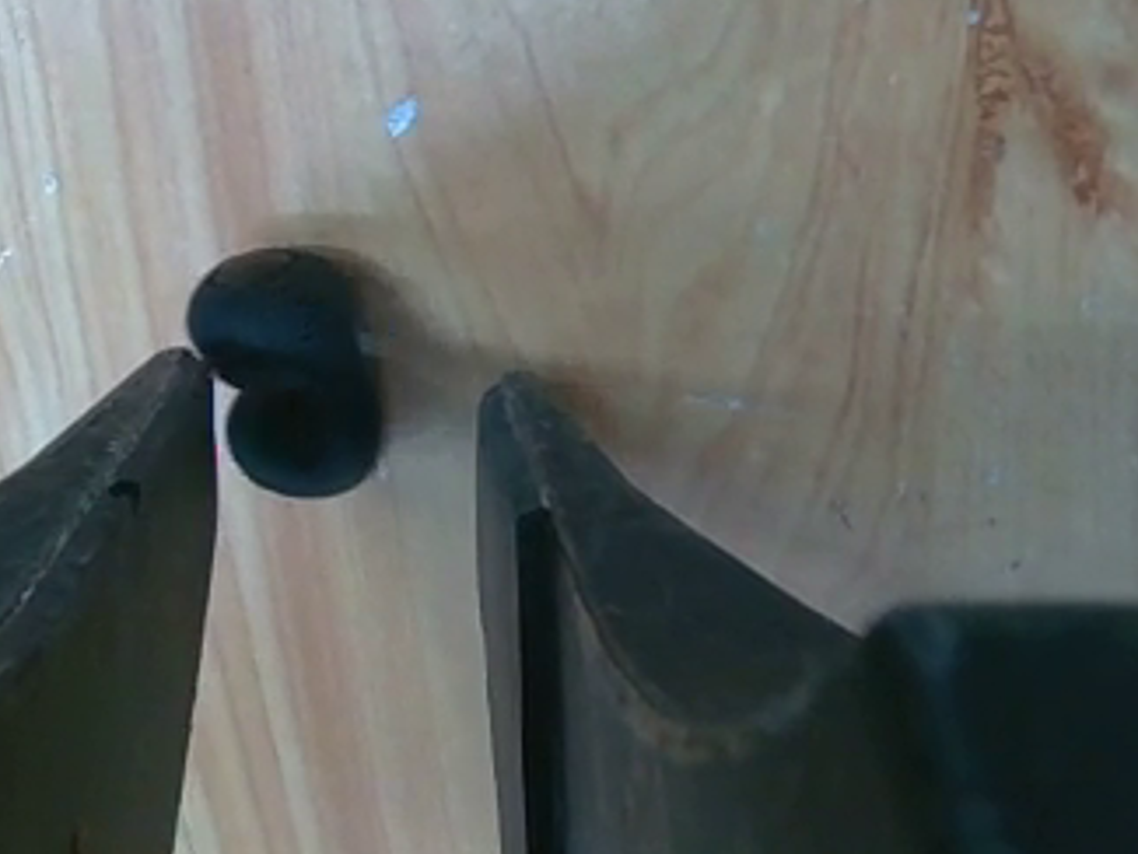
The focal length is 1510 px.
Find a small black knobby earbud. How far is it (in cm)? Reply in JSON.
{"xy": [278, 309], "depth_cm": 15.3}
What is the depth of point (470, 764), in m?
0.175
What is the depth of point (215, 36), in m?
0.152
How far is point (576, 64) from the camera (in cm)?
13.4
